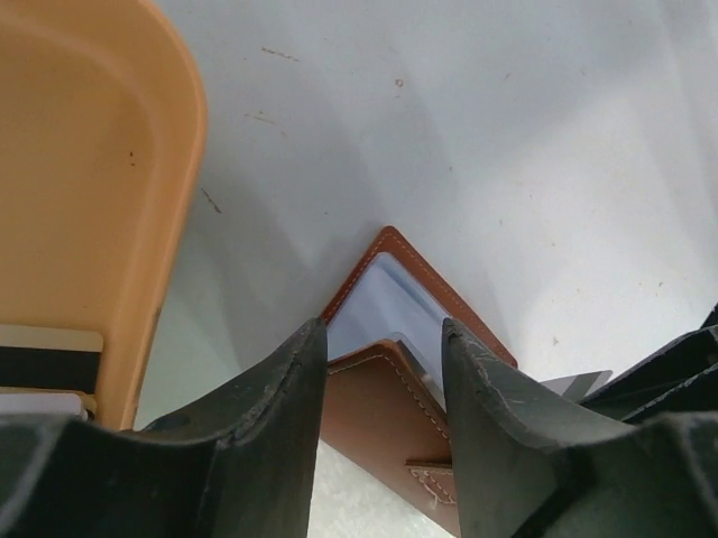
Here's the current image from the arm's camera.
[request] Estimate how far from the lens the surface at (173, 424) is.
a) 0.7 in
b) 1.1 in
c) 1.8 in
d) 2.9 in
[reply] d
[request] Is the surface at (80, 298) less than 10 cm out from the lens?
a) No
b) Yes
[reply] a
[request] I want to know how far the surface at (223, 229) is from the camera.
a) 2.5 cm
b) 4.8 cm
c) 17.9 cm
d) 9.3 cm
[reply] c
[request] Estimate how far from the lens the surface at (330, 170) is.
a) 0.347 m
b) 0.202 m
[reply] b
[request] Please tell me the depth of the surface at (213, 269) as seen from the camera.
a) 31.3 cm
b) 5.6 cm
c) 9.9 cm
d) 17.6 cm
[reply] d
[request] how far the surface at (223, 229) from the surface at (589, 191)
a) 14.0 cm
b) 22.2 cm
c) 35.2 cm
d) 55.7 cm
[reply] b
